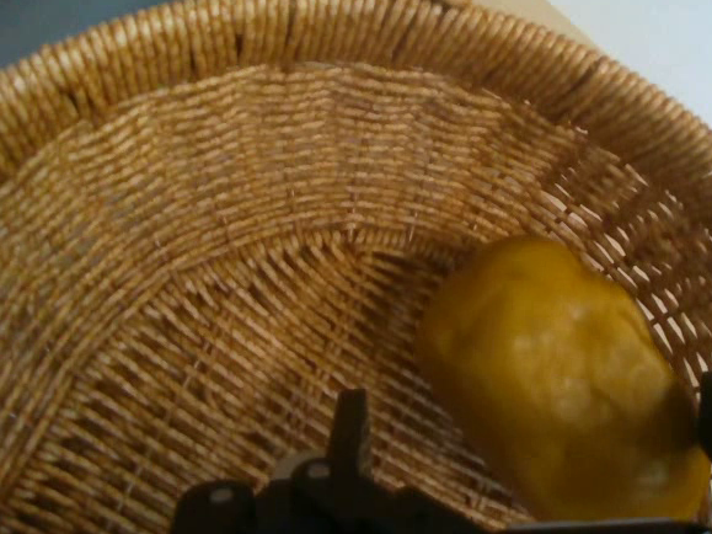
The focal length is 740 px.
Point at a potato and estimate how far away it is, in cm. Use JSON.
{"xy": [558, 379], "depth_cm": 18.3}
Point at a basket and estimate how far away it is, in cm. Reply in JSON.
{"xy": [208, 231], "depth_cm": 22.1}
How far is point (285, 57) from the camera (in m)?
0.189
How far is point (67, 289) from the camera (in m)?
0.207
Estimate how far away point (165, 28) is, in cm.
16.7
